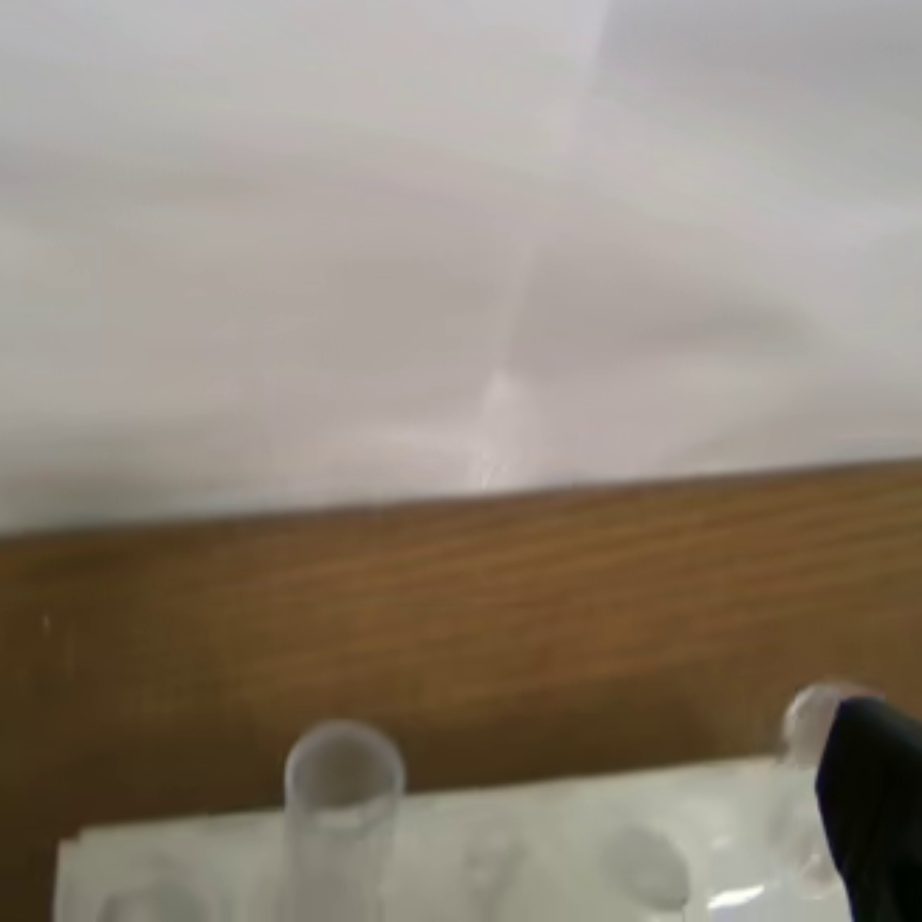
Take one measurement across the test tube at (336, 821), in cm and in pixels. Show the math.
Actual size ≈ 1.9 cm
Endpoints: (284, 821), (392, 823)
Apparent size = √((392 − 284)² + (823 − 821)²) = 108 px
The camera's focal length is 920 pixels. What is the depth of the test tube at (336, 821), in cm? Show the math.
Distance from the camera = focal length × actual size ÷ apparent size = 920 × 1.9 ÷ 108 = 16.2 cm
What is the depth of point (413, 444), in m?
0.325
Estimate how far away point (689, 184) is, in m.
0.272
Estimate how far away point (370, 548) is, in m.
0.324
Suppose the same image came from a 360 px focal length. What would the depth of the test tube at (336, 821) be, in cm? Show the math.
Distance from the camera = focal length × actual size ÷ apparent size = 360 × 1.9 ÷ 108 = 6.3 cm
